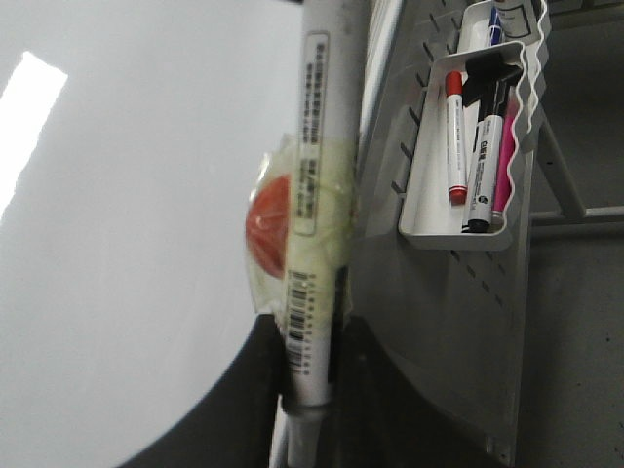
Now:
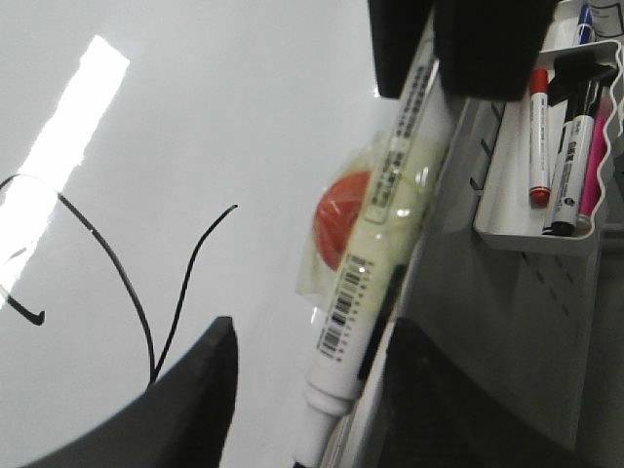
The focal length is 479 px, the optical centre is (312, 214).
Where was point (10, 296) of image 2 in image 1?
out of view
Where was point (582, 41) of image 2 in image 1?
[493, 42]
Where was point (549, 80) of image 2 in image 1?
[463, 82]
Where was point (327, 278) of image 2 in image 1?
moved
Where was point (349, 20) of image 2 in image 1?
[249, 35]
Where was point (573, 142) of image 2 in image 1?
[484, 142]
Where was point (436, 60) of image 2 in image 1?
moved
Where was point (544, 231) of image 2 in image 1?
[463, 229]
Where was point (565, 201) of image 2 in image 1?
[478, 199]
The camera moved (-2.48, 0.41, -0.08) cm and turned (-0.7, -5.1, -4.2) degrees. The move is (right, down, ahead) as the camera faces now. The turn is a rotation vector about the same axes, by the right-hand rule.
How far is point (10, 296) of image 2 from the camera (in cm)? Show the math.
In image 1: out of view, so can't triangulate
Estimated depth: about 20.2 cm
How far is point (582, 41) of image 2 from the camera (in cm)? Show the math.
In image 1: (493, 42)
Lens distortion: small
Corrected for the turn = (493, 42) rotated by (0.7, 5.1, 4.2) degrees = (558, 44)
Shift in x = 558 - 582 = -24 px
Pixels from centre = 558 - 312 = 246 px
Depth = (focal length * move right - pixels from centre * move ahead) / shift = (479 * (-2.48) - 246 * (-0.08)) / (-24) = (-1187.92 - (-19.68)) / (-24) = -1168.24 / (-24) = 48.7 cm
